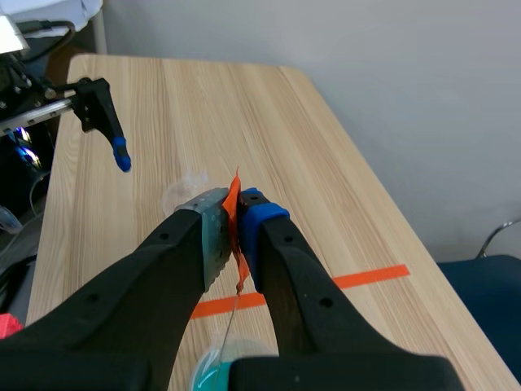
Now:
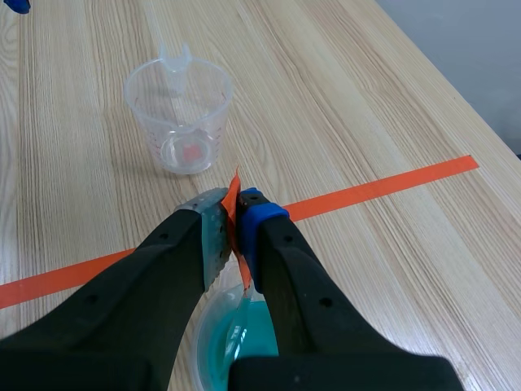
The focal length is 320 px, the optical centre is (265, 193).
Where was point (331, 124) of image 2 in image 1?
[302, 230]
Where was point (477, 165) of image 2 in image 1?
[409, 273]
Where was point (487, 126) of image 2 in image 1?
[420, 242]
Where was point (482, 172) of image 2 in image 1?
[412, 279]
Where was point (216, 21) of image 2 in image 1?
[226, 140]
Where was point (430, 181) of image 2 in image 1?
[371, 282]
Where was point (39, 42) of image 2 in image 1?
[95, 144]
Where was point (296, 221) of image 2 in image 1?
hidden
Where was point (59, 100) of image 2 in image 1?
[104, 191]
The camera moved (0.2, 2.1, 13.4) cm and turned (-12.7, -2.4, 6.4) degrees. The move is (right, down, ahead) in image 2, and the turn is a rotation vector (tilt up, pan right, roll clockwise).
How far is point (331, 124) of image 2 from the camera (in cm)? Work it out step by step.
Match in image 1: (302, 230)
Lens distortion: small
Without the rotation = (302, 230) rotated by (12.7, 2.4, -6.4) degrees = (316, 154)
Parallax in y = 154 - 124 = 30 px
Pixels from centre = 154 - 193 = -39 px
Depth = (focal length × move down - pixels from centre × move ahead) / parallax = (320 × 2.1 - (-39) × 13.4) / 30 = (672 - (-522.6)) / 30 = 1194.6 / 30 = 39.8 cm
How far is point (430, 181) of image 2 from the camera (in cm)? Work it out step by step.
Match in image 1: (371, 282)
Lens distortion: small
Without the rotation = (371, 282) rotated by (12.7, 2.4, -6.4) degrees = (388, 197)
Parallax in x = 388 - 430 = -42 px
Pixels from centre = 388 - 265 = 123 px
Depth = (focal length × move right - pixels from centre × move ahead) / parallax = (320 × 0.2 - 123 × 13.4) / (-42) = (64 - 1648.2) / (-42) = -1584.2 / (-42) = 37.7 cm
